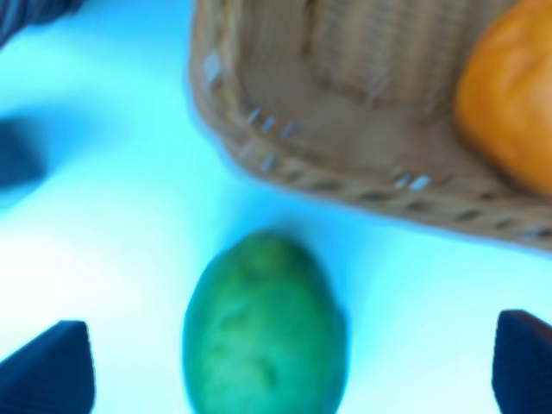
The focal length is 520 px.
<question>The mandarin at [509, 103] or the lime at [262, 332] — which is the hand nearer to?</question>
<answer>lime</answer>
